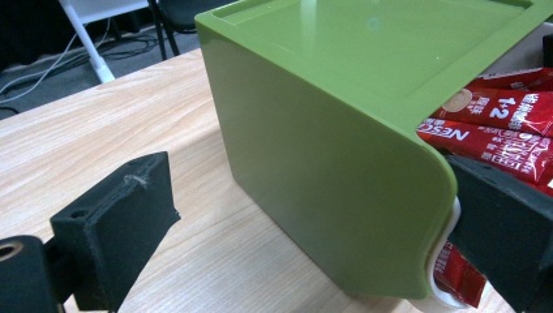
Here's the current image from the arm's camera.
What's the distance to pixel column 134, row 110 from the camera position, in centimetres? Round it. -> 30 centimetres
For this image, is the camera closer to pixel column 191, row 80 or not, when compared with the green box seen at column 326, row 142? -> no
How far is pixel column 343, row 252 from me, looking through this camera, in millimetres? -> 141 millimetres
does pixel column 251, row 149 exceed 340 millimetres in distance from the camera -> no
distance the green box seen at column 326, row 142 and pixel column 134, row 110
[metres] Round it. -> 0.27 metres
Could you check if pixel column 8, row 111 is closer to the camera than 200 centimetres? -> yes
